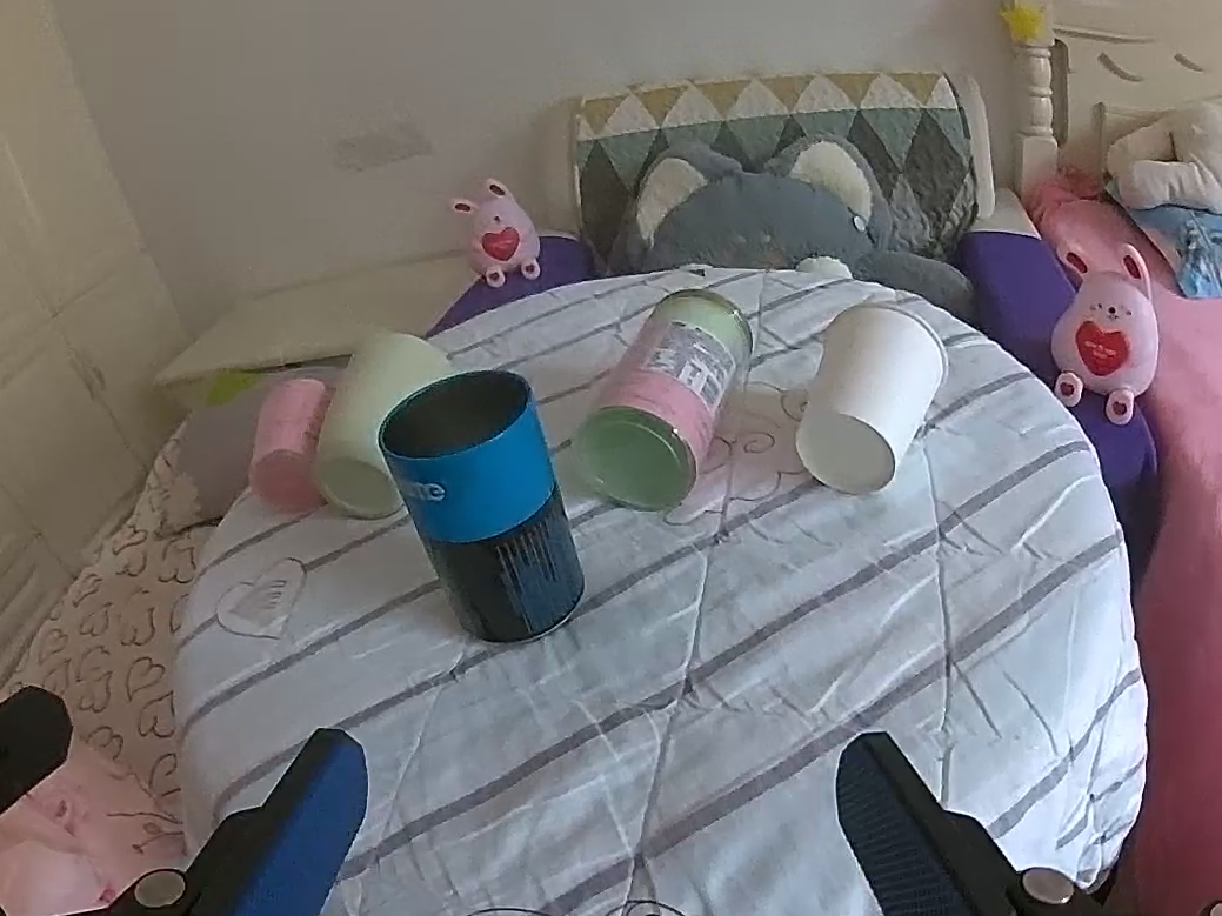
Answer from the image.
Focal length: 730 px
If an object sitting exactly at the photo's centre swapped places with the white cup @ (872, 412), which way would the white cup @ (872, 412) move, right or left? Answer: Left.
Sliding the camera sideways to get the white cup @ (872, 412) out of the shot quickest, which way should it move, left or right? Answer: Left.
